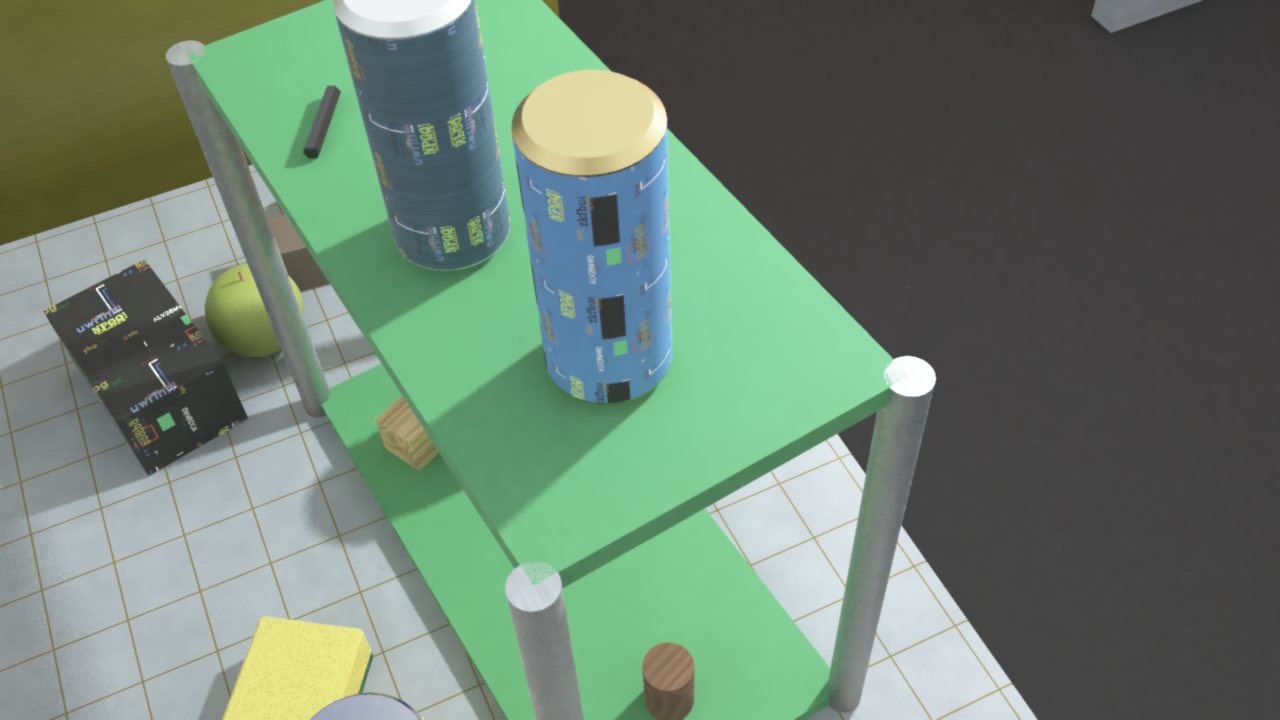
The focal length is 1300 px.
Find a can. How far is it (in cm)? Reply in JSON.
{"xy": [598, 231], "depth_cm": 44.6}
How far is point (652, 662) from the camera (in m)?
0.733
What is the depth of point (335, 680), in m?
0.757
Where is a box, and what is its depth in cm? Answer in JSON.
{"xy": [147, 366], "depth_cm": 87.0}
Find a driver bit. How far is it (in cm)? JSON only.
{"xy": [322, 122], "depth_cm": 63.3}
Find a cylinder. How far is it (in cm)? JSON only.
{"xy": [668, 681], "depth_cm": 72.5}
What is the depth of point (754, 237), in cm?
58.5
